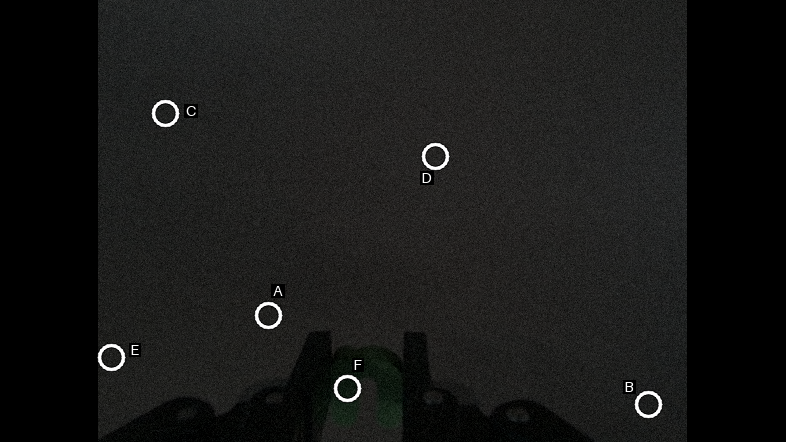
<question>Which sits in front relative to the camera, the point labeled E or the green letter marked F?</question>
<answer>the green letter marked F</answer>
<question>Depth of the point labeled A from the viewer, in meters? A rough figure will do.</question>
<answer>0.23 meters</answer>
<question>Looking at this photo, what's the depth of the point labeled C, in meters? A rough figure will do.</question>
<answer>0.22 meters</answer>
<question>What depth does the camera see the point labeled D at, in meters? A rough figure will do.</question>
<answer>0.21 meters</answer>
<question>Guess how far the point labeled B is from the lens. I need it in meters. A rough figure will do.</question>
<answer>0.21 meters</answer>
